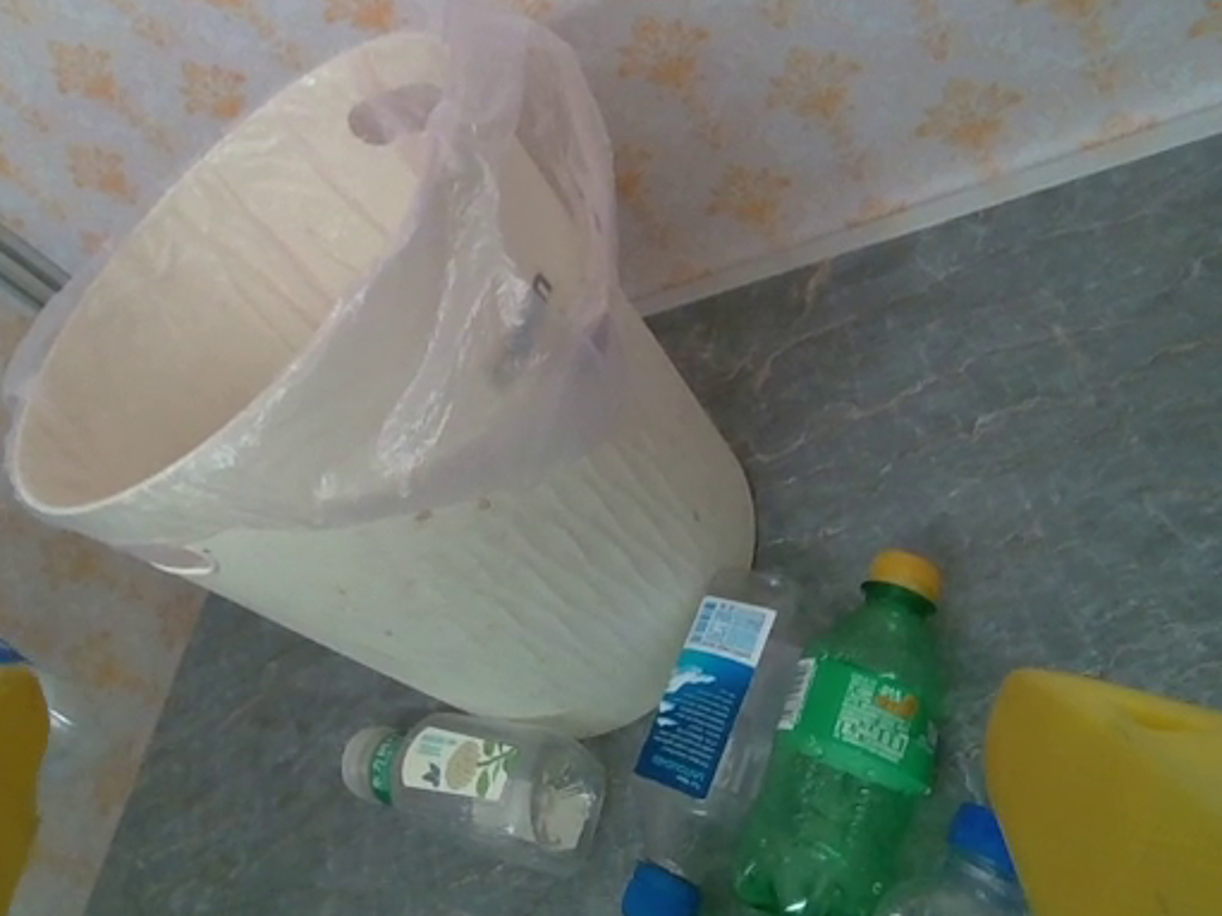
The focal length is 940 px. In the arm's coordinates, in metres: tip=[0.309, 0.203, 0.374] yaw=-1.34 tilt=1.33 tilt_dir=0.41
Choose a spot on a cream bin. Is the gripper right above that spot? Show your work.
Cream bin: at (460, 515)
Spot straight below the gripper: below the image
Offset right in the image ≈ -0.133 m
Offset up in the image ≈ 0.177 m
Image right, in the arm's axes = (cos(yaw), sin(yaw)) = (cos(-1.34), sin(-1.34)) = (0.229, -0.973)
Image up, in the arm's axes = (-sin(yaw), cos(yaw)) = (0.973, 0.229)
Move = offset right * image right + offset up * image up = -0.133 * (0.229, -0.973) + 0.177 * (0.973, 0.229) = (0.142, 0.170) m
Target = tip + move = (0.309, 0.203) + (0.142, 0.170) = (0.451, 0.373) m
Length of the move = sqrt(0.142^2 + 0.170^2) = 0.222 m
Lined up (within 0.02 m)? 0.222 >= 0.02, so no
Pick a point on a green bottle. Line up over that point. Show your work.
Green bottle: at (847, 742)
Spot straight below the gripper: below the image
Offset right in the image ≈ -0.055 m
Offset up in the image ≈ 0.122 m
Image right, in the arm's axes = (cos(yaw), sin(yaw)) = (cos(-1.34), sin(-1.34)) = (0.229, -0.973)
Image up, in the arm's axes = (-sin(yaw), cos(yaw)) = (0.973, 0.229)
Move = offset right * image right + offset up * image up = -0.055 * (0.229, -0.973) + 0.122 * (0.973, 0.229) = (0.106, 0.081) m
Target = tip + move = (0.309, 0.203) + (0.106, 0.081) = (0.415, 0.284) m
Length of the move = sqrt(0.106^2 + 0.081^2) = 0.133 m
Lined up before the move (within 0.02 m)? 0.133 >= 0.02, so no
